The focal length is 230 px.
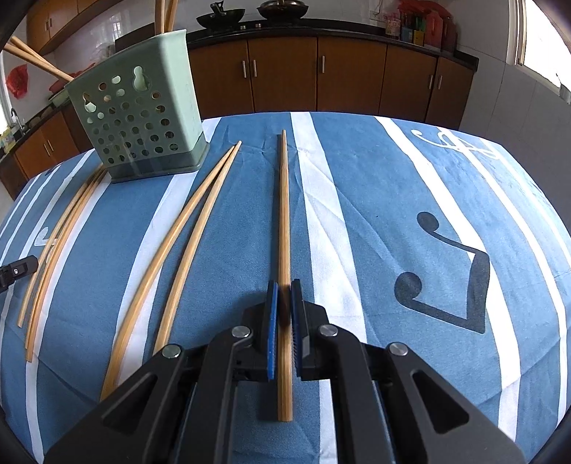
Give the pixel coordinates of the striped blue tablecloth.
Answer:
(431, 183)

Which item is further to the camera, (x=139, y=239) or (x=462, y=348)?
(x=139, y=239)

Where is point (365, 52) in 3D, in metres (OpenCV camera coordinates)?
(0.459, -1.018, 0.920)

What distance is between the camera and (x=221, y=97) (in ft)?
3.72

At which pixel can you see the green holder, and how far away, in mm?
(138, 113), 154 mm

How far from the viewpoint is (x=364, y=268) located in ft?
0.46

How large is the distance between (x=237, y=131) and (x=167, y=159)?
0.335 feet

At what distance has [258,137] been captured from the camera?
25.1 cm

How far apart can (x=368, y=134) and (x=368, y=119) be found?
0.05 m

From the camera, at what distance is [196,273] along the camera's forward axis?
14.0 centimetres

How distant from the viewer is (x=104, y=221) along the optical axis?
174 millimetres

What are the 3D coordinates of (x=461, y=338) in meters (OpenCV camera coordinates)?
(0.115, 0.069, 0.101)

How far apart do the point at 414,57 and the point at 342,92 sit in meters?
0.56

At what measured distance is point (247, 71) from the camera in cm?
101.9

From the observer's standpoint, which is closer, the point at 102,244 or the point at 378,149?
the point at 102,244

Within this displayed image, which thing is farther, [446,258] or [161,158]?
[161,158]

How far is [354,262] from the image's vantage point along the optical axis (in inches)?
5.61

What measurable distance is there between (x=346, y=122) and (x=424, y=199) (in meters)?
0.16

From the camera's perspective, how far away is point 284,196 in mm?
179
